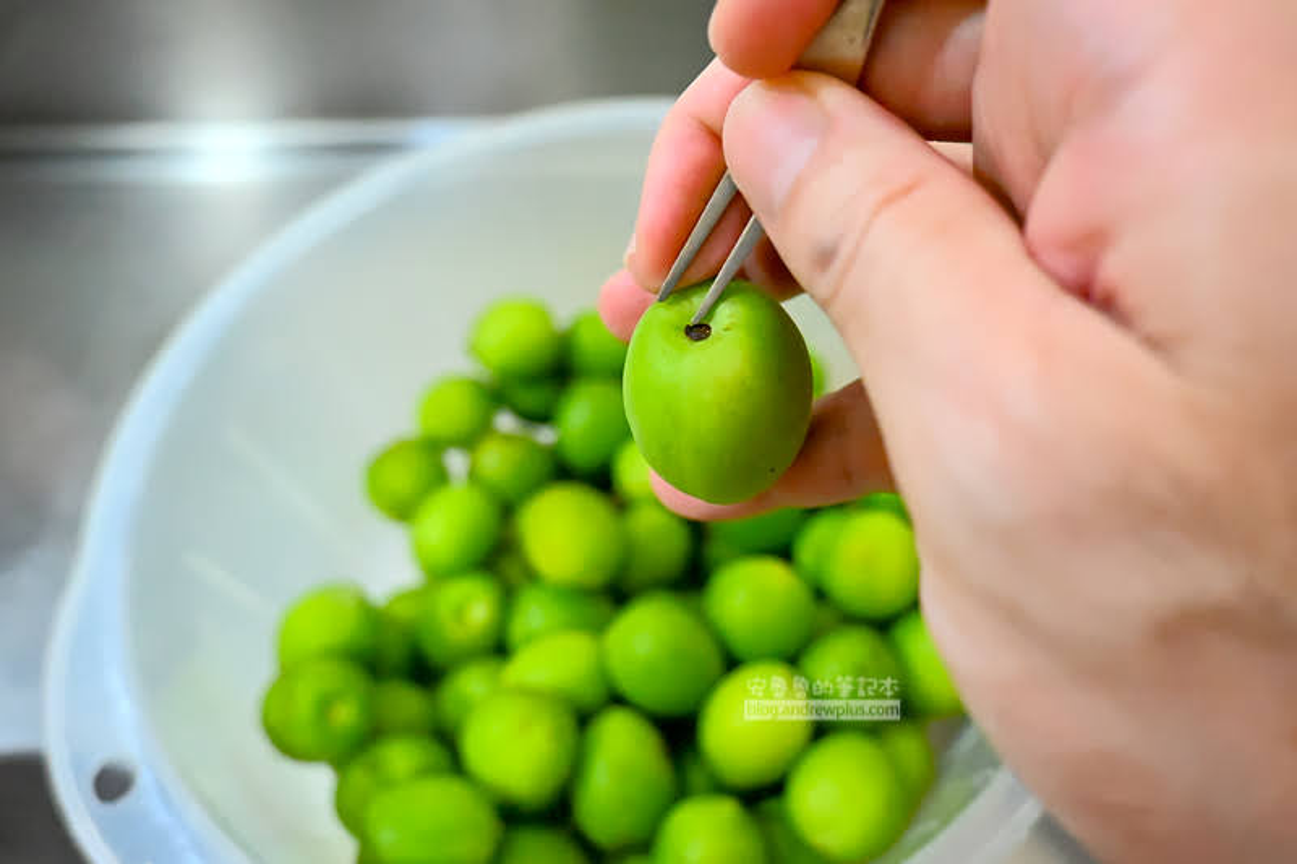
A grasp on the green plum at (719, 393) requires a jaw opening of about 0.028 meters.
